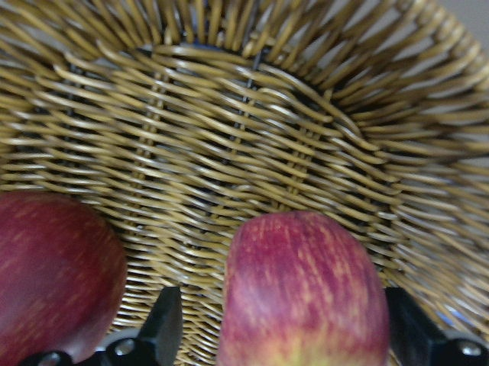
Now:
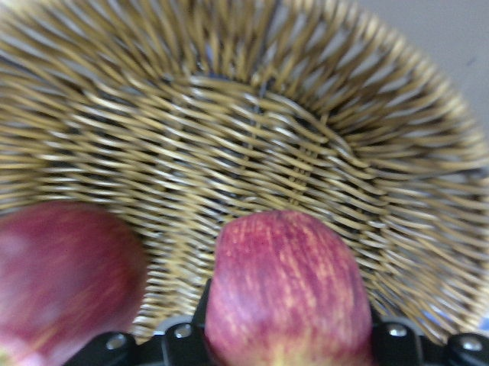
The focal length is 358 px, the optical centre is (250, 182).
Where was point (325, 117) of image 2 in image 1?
[329, 92]
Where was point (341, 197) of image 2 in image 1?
[347, 185]
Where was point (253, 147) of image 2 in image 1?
[245, 128]
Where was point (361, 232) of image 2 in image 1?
[369, 225]
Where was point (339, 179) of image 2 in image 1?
[345, 164]
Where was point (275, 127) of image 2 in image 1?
[271, 105]
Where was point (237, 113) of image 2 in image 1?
[227, 89]
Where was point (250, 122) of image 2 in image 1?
[243, 99]
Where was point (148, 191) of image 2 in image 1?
[127, 179]
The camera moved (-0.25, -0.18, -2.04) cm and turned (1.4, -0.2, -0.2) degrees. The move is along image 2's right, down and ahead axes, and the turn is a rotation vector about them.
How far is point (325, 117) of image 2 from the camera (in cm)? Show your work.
Match in image 1: (329, 92)
Lens distortion: small
Corrected for the turn = (329, 92) rotated by (-1.4, 0.2, 0.2) degrees = (330, 101)
Disparity in y = 101 - 117 = -16 px
Pixels from centre = 101 - 182 = -81 px
Depth = (focal length × move down - pixels from centre × move ahead) / disparity = (358 × (-0.18) - (-81) × (-2.04)) / (-16) = (-64.44 - 165.24) / (-16) = -229.68 / (-16) = 14.4 cm
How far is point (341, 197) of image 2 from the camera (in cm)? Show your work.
Match in image 1: (347, 185)
Lens distortion: small
Corrected for the turn = (347, 185) rotated by (-1.4, 0.2, 0.2) degrees = (348, 194)
Disparity in x = 348 - 341 = 7 px, too small to triangulate
Depth ≈ 17.3 cm
